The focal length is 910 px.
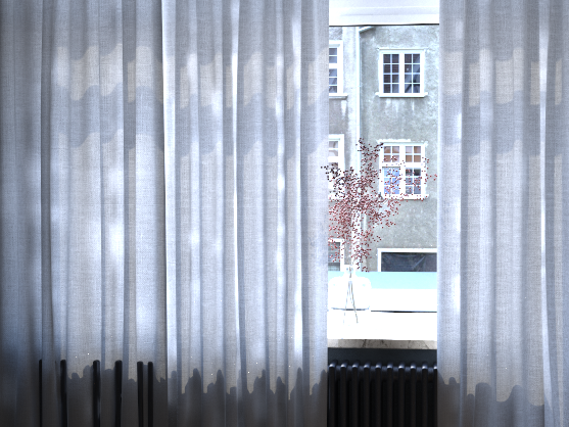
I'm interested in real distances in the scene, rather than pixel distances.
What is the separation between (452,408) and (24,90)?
213 centimetres

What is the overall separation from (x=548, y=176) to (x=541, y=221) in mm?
179

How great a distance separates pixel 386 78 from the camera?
3.89m

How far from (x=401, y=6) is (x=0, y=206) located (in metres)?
1.88

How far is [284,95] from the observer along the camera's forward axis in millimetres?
3523

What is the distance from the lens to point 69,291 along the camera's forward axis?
12.2ft

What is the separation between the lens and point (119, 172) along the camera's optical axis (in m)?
3.74

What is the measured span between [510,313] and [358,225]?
712mm

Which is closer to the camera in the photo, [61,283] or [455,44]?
[455,44]

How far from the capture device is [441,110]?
3484 mm

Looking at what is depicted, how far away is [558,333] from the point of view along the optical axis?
3.38 m

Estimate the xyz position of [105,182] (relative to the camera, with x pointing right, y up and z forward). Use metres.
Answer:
(-0.72, 0.13, 3.70)

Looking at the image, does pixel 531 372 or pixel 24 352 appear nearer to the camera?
pixel 531 372

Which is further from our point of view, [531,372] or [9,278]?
[9,278]

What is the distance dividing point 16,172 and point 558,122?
2.16 m

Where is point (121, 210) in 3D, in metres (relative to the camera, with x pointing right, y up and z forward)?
(-0.67, 0.01, 3.75)

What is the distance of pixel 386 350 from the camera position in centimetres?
372

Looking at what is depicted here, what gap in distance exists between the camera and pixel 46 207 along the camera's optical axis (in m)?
3.73

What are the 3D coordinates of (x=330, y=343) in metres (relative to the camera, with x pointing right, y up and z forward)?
(0.19, -0.53, 3.70)

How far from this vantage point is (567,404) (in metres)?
3.39

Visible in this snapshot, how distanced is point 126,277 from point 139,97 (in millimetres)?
727
